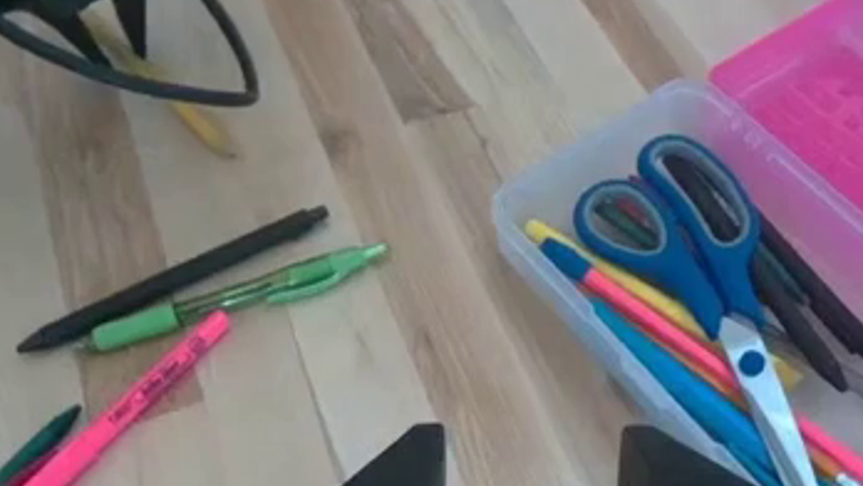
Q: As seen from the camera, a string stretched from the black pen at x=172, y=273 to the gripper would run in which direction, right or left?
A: Right.
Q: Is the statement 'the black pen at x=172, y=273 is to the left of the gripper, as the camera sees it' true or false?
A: True.
